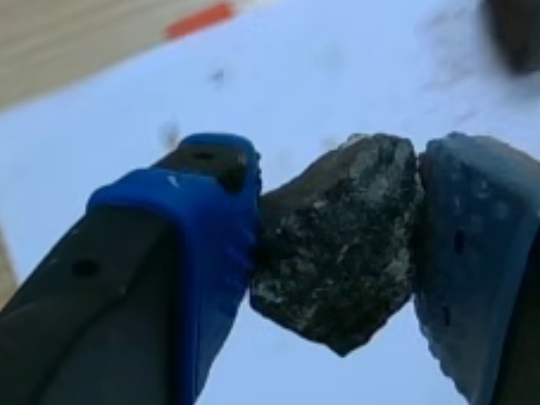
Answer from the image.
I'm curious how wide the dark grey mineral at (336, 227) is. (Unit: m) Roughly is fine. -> I'd put it at 0.02m.
